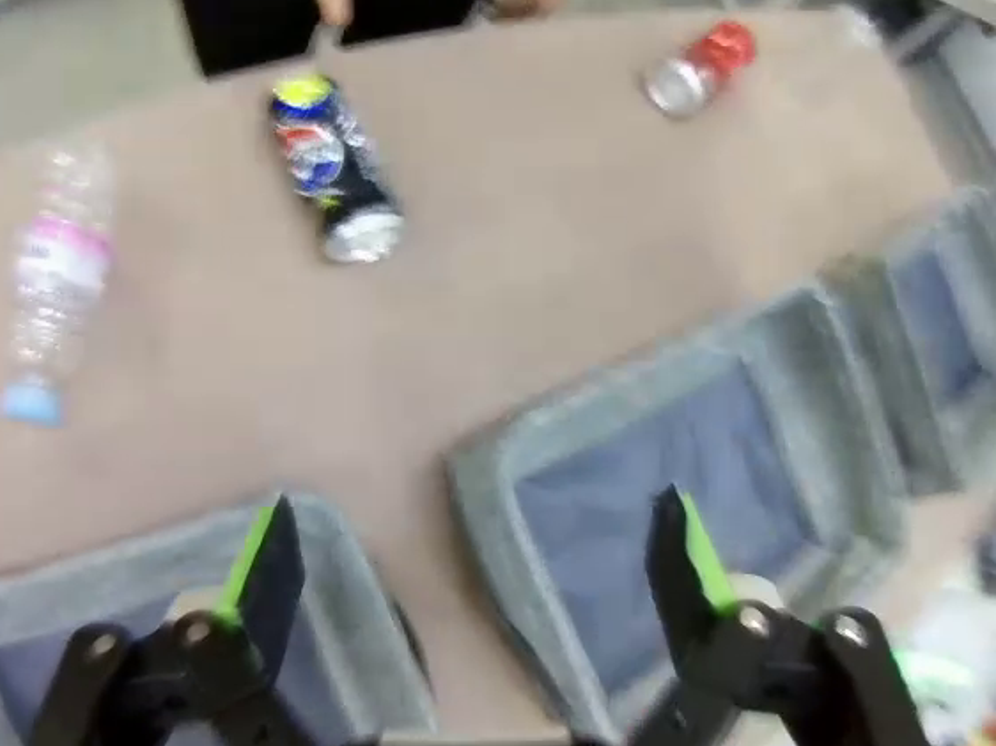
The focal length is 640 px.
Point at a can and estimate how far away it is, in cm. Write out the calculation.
Pixel: (328, 151)
Endpoints: (295, 184), (374, 152)
Size in the image = √((374 - 295)² + (184 - 152)²) = 85 px
Physical size ≈ 5.1 cm
Distance = focal length × physical size / size in the image = 640 × 5.1 / 85 = 38.4 cm
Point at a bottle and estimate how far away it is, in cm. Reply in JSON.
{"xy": [64, 243], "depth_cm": 30.8}
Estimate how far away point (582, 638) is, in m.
0.364
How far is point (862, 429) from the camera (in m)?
0.387
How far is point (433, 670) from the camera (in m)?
0.349
